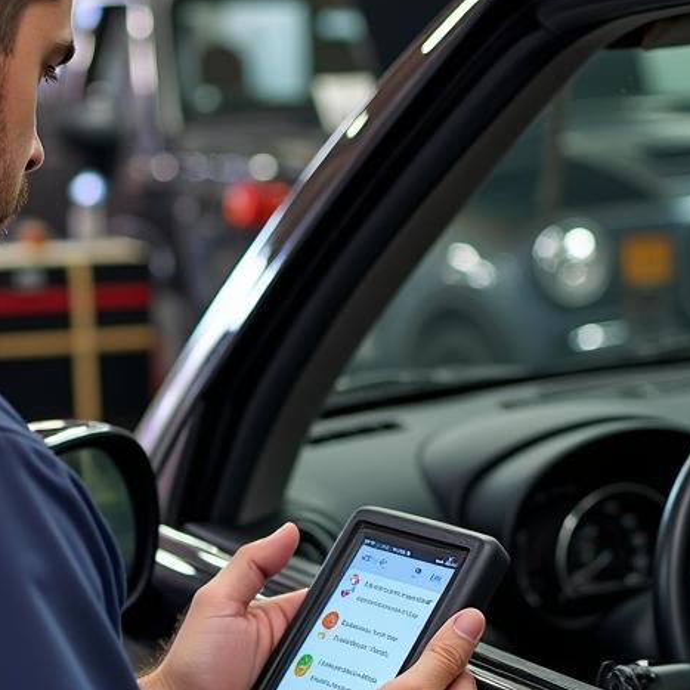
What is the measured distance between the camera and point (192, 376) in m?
1.99

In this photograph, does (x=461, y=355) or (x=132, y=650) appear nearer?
(x=132, y=650)

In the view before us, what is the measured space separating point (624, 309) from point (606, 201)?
392 millimetres

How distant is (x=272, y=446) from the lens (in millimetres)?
1993

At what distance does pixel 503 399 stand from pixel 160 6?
593cm

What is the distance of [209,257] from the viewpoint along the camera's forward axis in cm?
778

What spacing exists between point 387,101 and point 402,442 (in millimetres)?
687

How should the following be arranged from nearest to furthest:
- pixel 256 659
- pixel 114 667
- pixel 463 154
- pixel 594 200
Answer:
pixel 114 667 < pixel 256 659 < pixel 463 154 < pixel 594 200

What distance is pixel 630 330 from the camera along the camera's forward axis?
6534 millimetres

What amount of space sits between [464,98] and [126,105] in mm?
6855

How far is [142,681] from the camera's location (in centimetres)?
154

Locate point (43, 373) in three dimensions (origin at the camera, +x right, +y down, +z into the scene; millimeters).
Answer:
(-1231, 114, 7499)

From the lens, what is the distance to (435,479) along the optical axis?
225 centimetres

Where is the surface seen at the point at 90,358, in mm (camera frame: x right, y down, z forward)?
(-1046, 55, 7564)

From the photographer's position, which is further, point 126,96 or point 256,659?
point 126,96

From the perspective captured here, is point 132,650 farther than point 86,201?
No

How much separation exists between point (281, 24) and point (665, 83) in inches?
86.3

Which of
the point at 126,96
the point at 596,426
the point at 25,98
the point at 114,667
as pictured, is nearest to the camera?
the point at 114,667

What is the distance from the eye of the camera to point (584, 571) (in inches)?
85.9

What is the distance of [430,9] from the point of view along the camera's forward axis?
3373mm

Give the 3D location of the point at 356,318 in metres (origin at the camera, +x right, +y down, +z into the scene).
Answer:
(0.01, -0.03, 1.91)

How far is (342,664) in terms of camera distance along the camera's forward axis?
55.9 inches

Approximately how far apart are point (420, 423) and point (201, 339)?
0.53 meters
